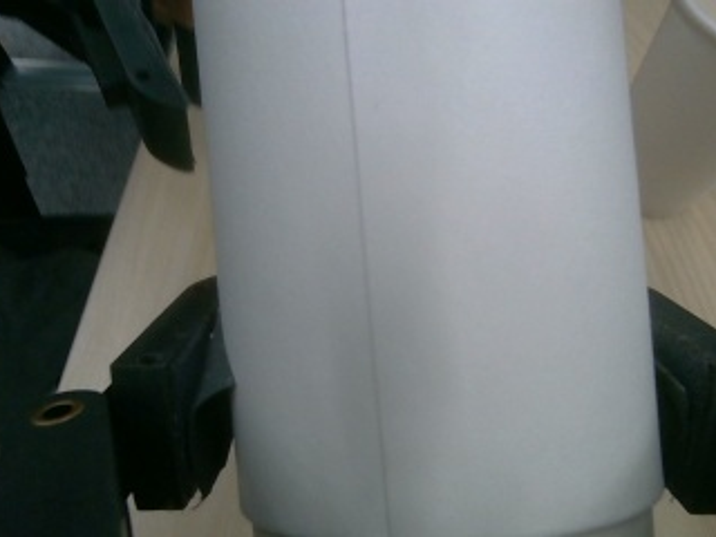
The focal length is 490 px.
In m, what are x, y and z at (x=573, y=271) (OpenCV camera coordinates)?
(0.027, 0.000, 0.061)

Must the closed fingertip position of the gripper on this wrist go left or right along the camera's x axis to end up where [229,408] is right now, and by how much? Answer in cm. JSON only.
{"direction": "left", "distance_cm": 3.0}

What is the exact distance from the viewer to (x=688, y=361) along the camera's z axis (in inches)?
2.76

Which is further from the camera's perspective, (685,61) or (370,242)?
(685,61)

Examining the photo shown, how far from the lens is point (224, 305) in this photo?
0.07 m

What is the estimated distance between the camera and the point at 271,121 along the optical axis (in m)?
0.06

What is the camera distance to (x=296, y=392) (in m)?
0.06

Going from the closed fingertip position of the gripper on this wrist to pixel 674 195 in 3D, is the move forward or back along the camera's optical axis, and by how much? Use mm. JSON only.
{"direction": "forward", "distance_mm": 152}

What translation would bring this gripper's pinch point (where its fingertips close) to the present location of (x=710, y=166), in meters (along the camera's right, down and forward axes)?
(0.167, -0.058, 0.129)

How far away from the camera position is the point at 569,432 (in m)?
0.06

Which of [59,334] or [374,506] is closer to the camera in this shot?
[374,506]

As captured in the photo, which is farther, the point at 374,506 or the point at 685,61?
the point at 685,61

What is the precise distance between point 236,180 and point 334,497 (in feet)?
0.14

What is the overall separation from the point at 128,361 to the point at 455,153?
0.05 meters

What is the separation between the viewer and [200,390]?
71 millimetres

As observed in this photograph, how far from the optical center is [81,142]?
1028mm

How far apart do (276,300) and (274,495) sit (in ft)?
0.09

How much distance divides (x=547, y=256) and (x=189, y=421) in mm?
53

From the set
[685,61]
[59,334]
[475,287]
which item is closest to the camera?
[475,287]

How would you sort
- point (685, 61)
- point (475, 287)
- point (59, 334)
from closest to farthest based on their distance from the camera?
point (475, 287) < point (685, 61) < point (59, 334)

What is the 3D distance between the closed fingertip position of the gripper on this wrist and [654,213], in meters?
0.23

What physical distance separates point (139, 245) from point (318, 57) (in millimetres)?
215

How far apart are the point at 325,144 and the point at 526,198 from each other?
25 mm

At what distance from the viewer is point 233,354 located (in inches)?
2.82

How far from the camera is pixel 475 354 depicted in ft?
0.19

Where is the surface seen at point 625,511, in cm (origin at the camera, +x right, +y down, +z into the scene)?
(3.6, 3.2, 6.4)

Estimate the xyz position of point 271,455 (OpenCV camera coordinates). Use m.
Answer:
(-0.012, 0.026, 0.067)
